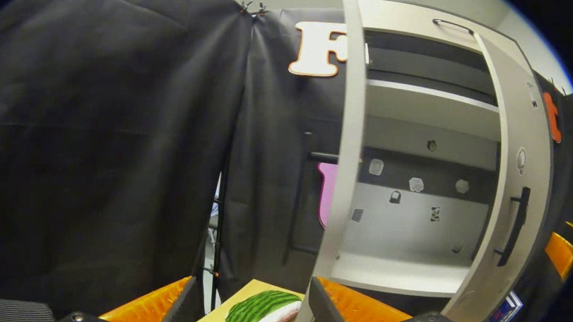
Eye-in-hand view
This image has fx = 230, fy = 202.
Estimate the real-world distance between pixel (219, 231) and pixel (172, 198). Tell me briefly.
roughly 34.3 centimeters
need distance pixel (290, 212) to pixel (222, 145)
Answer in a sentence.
I'd say 37.0 centimeters.
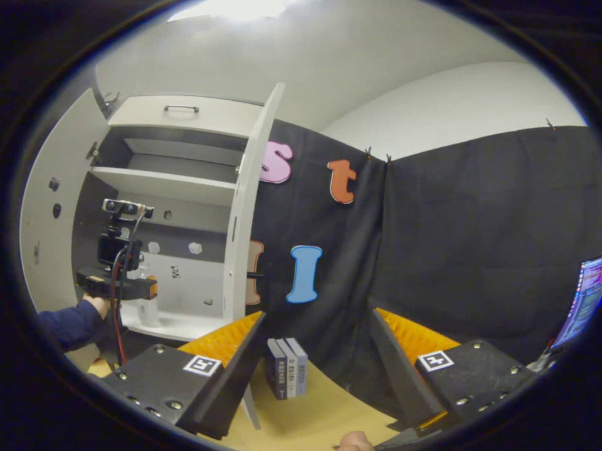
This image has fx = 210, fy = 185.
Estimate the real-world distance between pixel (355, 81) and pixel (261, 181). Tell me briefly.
roughly 124.9 centimeters
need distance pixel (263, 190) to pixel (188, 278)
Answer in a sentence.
I'd say 49.2 centimeters.
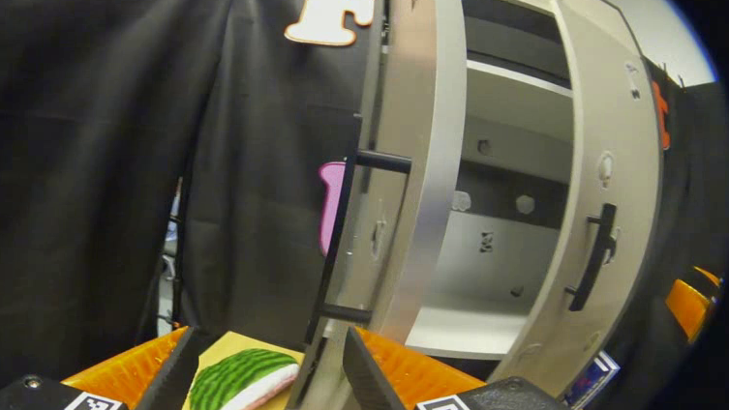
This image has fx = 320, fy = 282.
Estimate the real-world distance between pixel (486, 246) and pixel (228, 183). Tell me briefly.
roughly 63.9 centimeters
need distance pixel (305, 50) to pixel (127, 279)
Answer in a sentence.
I'd say 76.7 centimeters.
